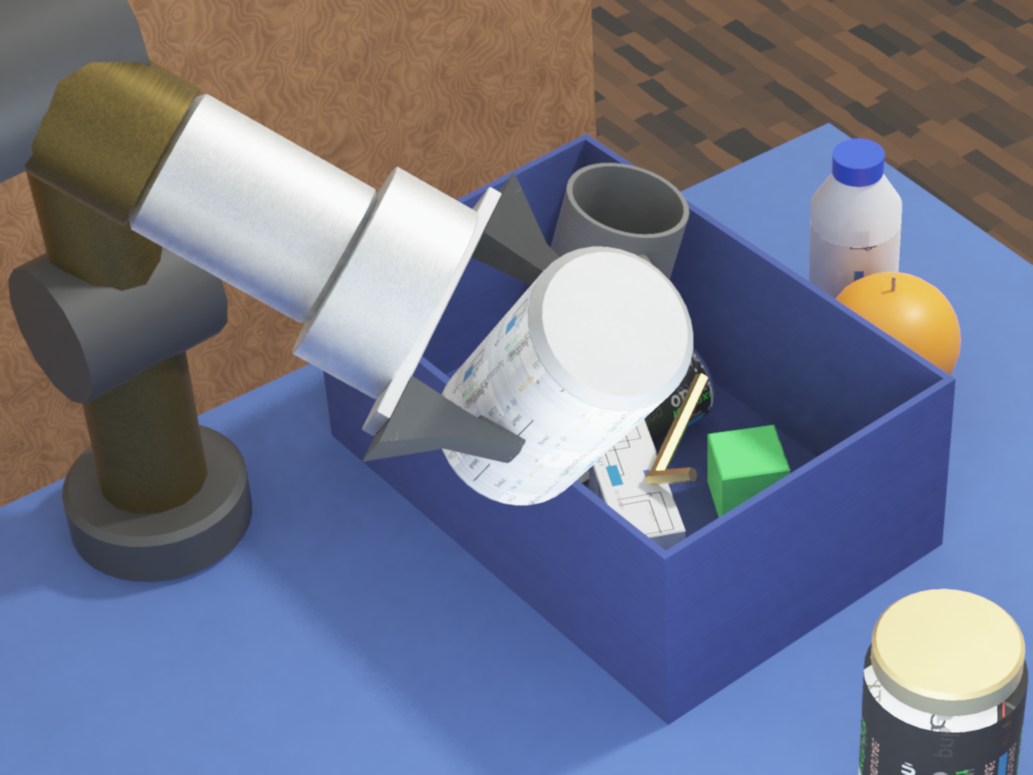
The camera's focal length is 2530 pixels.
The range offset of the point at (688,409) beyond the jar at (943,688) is 0.3 metres.
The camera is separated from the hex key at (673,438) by 1.4 metres.
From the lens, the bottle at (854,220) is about 1.5 metres away.
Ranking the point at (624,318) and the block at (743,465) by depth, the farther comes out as the block at (743,465).
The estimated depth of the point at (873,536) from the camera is 1.3 metres.
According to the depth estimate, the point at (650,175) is 1.4 metres from the camera.
